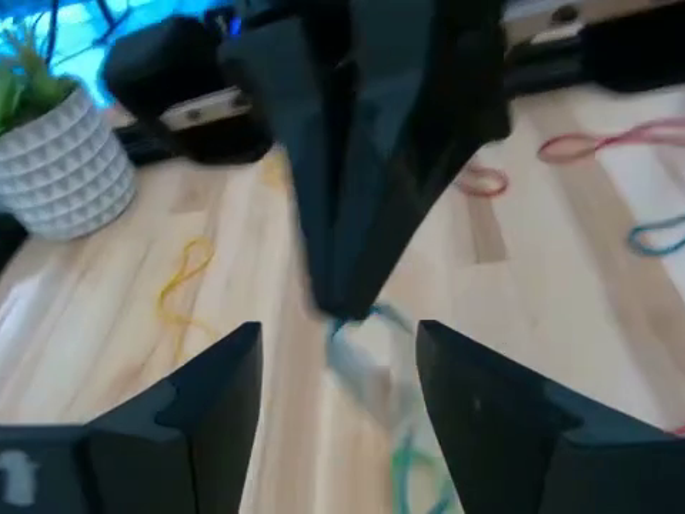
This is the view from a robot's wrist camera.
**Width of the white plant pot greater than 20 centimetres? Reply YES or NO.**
NO

